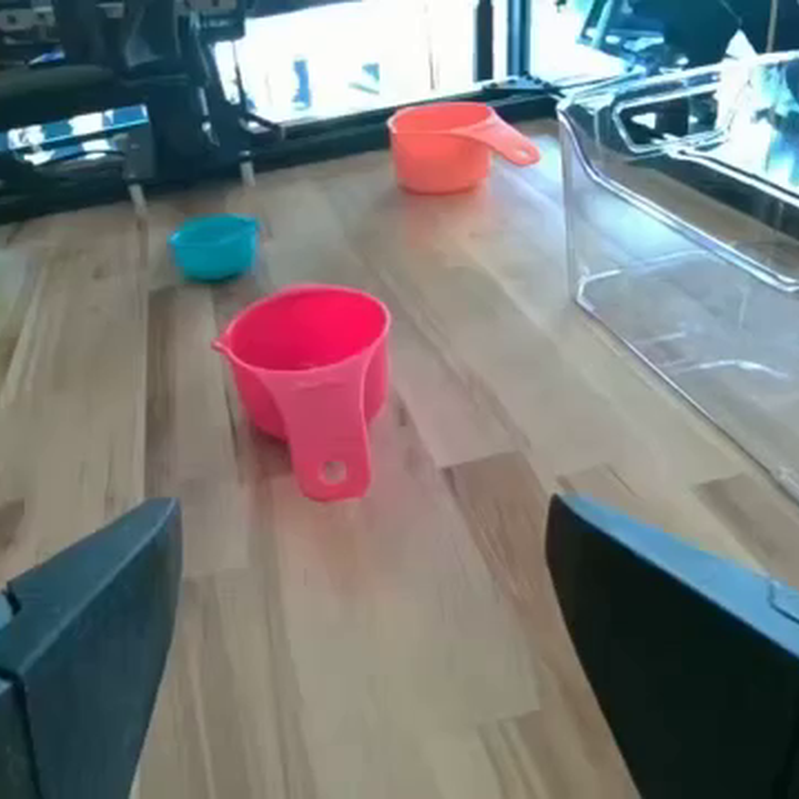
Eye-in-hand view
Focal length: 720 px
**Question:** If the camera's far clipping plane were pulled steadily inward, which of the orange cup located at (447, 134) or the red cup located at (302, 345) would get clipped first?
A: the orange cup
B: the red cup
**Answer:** A

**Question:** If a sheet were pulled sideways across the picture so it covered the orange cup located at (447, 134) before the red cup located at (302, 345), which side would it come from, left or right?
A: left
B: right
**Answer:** B

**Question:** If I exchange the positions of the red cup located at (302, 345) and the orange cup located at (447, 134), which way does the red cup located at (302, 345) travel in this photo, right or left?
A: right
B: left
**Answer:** A

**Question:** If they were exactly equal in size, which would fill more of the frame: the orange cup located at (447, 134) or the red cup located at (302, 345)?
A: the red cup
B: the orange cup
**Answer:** A

